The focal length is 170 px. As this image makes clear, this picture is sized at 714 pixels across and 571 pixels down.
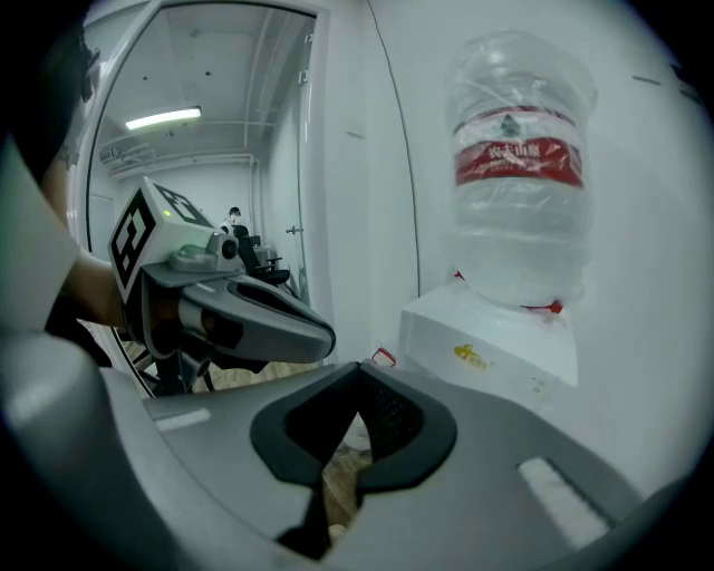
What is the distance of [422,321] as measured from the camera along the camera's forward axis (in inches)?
10.53

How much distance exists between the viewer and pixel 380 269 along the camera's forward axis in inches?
28.52

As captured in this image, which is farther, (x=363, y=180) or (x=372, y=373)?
(x=363, y=180)

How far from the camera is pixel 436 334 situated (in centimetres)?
24.5

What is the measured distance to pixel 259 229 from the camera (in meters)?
3.330

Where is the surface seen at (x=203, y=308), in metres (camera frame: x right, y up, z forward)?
(-0.088, -0.014, 0.075)

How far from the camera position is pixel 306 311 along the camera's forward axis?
0.421ft

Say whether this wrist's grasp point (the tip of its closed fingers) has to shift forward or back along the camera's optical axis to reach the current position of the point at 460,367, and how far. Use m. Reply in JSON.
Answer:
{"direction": "forward", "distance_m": 0.108}

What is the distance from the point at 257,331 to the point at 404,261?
0.584 metres

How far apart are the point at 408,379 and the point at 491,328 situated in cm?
20.1

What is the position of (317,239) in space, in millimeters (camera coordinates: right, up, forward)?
(-158, 173, 635)

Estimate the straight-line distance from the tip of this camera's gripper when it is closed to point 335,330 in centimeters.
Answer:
70.5

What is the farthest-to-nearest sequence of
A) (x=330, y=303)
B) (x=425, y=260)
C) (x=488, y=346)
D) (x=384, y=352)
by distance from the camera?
(x=330, y=303), (x=384, y=352), (x=425, y=260), (x=488, y=346)

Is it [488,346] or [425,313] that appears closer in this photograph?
[488,346]

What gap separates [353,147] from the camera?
0.596m

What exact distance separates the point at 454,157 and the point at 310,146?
1.811 ft

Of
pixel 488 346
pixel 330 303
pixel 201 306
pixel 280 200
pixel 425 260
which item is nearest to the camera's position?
pixel 201 306

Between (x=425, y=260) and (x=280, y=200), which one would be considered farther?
(x=280, y=200)

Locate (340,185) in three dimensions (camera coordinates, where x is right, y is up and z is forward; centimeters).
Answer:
(-6.9, 39.4, 61.9)

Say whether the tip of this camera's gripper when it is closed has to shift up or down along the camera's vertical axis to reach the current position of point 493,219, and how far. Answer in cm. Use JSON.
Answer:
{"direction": "up", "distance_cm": 13.7}

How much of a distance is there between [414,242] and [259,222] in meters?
3.813

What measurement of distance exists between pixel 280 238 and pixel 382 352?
2528mm

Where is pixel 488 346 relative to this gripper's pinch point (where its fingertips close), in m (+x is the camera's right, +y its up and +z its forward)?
(0.176, -0.029, 0.072)

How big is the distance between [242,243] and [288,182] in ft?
3.221

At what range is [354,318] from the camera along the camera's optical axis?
0.817 metres

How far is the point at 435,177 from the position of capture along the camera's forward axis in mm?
434

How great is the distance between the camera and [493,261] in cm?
20.6
